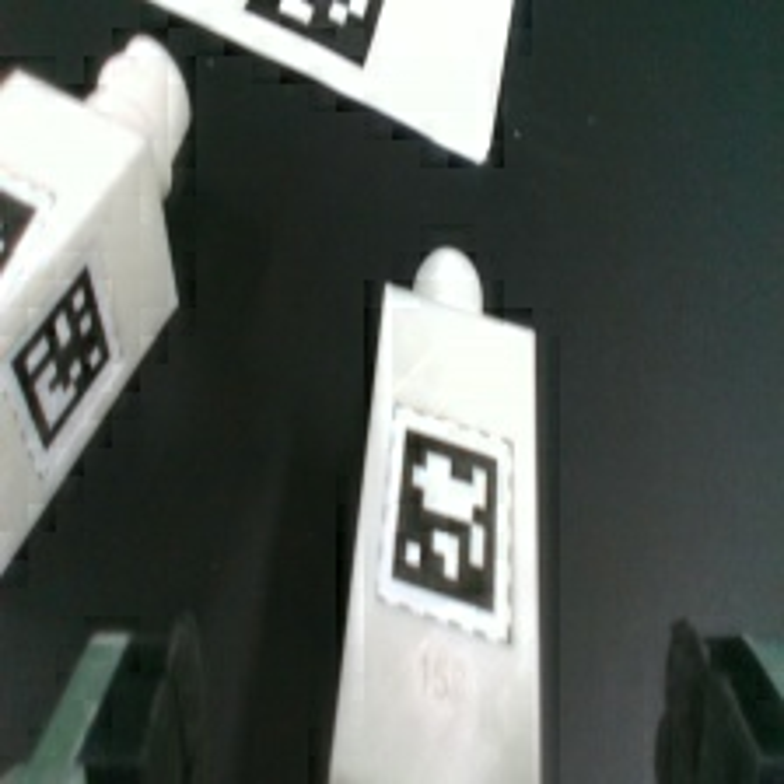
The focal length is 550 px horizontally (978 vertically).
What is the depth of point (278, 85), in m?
0.20
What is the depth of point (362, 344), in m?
0.17
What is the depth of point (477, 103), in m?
0.21
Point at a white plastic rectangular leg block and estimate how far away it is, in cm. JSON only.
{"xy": [439, 680], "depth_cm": 9.9}
